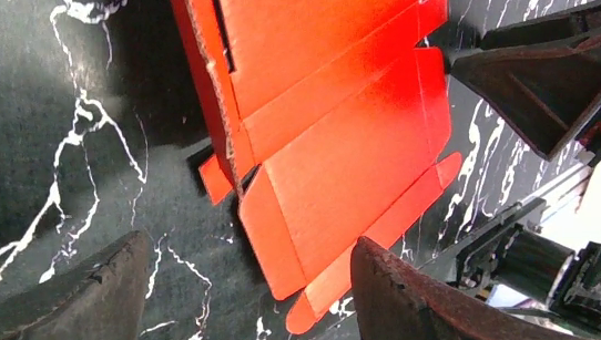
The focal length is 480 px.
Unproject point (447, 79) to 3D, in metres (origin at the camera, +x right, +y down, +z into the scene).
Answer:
(0.091, -0.057, 0.312)

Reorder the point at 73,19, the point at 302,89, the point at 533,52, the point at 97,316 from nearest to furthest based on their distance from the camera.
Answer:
the point at 97,316
the point at 73,19
the point at 302,89
the point at 533,52

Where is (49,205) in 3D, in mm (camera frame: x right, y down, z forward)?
(-80, 11, 145)

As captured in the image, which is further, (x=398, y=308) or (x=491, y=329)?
(x=398, y=308)

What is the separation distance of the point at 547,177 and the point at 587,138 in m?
0.334

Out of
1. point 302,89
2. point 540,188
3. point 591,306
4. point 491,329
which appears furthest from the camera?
point 540,188

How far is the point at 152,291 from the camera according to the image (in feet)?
0.625

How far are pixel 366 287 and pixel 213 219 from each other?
0.306 feet

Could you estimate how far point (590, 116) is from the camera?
254 mm

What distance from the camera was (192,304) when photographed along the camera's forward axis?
0.210 m

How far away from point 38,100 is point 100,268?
0.061 meters

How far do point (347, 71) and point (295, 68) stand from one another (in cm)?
3.7

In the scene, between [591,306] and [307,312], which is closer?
[307,312]

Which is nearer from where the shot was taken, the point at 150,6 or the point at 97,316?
the point at 97,316

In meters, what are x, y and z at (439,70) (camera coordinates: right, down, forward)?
(0.081, -0.059, 0.295)

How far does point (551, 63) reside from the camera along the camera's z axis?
260 mm

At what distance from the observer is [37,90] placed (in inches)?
5.16

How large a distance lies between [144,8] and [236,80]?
0.046 m

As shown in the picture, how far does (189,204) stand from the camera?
0.189 meters

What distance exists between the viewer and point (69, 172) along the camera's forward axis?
5.76 inches

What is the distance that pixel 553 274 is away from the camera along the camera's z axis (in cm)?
47.3

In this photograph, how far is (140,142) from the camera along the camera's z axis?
0.533 feet

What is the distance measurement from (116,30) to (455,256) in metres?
0.382
